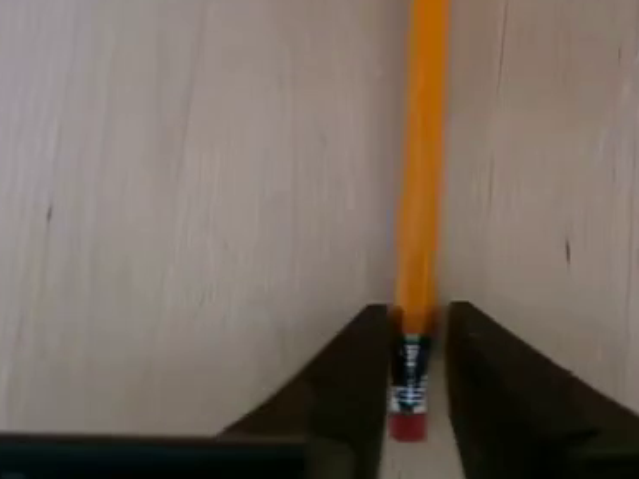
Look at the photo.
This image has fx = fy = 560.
The straight-line distance between the gripper tips and the orange pencil at x=421, y=127 is 0.042 m.
